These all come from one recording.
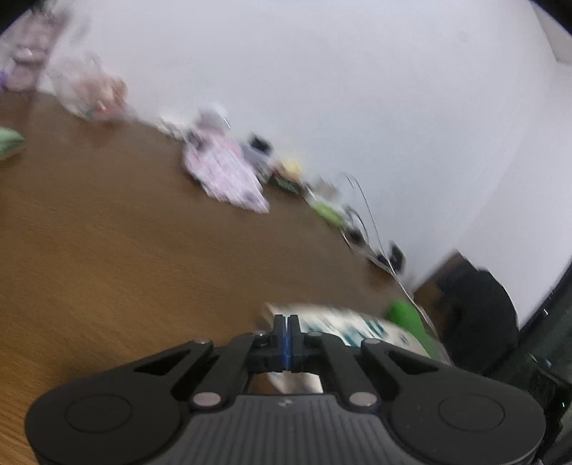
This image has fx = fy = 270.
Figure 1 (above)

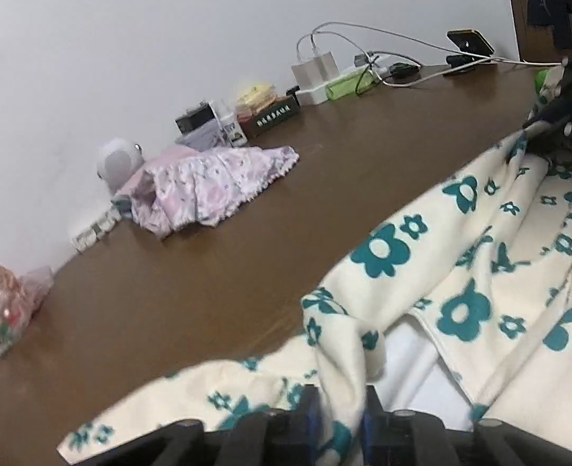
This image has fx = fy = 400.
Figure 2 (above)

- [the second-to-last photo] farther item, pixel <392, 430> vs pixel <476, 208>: Pixel <476, 208>.
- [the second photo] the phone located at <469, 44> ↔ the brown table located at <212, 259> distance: 54cm.
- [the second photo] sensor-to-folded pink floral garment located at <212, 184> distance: 47cm.
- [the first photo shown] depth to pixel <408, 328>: 43cm.
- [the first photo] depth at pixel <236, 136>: 73cm.
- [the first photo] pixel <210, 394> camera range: 6cm.
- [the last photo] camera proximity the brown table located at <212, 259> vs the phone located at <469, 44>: The brown table.
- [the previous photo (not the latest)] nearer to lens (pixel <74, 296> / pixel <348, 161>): Pixel <74, 296>.
